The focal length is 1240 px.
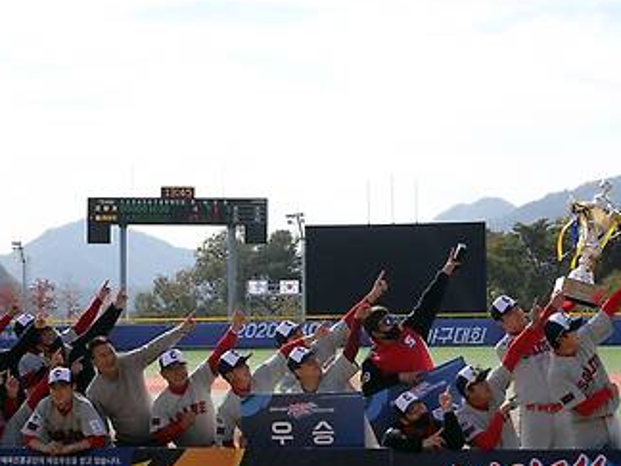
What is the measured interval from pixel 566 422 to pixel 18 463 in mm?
4896

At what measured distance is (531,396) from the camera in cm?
1119

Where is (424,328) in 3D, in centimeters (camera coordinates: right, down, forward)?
(119, 101, 1307)

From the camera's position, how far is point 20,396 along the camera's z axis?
1259 cm

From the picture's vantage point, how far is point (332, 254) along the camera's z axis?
43972 mm

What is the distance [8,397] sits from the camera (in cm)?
1230

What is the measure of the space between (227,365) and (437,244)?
3242cm

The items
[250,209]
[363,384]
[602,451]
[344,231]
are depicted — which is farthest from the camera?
[250,209]

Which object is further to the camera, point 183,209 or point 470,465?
point 183,209

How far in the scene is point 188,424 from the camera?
1145 centimetres

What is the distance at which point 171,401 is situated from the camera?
11.5 m

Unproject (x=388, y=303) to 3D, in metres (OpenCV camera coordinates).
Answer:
(2.70, 2.48, 43.51)

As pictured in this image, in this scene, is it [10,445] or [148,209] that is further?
[148,209]

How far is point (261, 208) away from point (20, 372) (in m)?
39.1

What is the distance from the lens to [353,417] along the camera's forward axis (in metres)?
11.0

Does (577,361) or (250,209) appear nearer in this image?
(577,361)

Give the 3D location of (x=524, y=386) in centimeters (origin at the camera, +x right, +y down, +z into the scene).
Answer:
(192, 138, 1125)

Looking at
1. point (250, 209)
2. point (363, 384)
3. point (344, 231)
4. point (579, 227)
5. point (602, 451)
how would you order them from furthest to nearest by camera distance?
point (250, 209) > point (344, 231) > point (579, 227) > point (363, 384) > point (602, 451)

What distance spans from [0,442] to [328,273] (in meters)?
32.5

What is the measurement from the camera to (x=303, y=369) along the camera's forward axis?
1160 centimetres

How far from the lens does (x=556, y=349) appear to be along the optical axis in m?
10.6

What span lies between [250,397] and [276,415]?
14.0 inches

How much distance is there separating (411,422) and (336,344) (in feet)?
10.4
